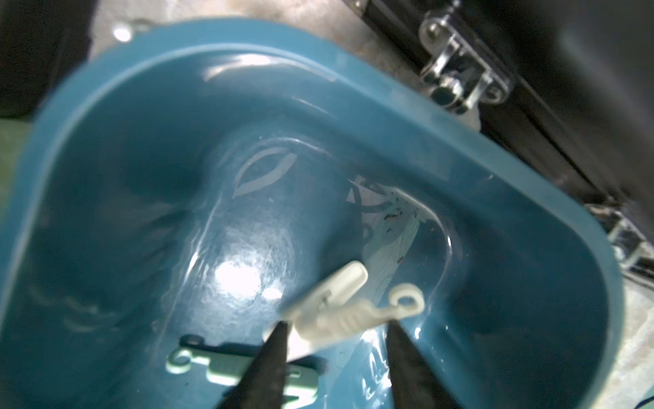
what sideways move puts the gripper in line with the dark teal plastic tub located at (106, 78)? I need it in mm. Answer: left: 46 millimeters
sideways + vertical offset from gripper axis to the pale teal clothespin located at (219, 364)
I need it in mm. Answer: left: 61 millimeters and down: 38 millimeters
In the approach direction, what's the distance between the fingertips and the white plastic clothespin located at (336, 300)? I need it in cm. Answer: 2.4 centimeters
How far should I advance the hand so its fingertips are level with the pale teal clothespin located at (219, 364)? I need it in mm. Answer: 10 millimeters
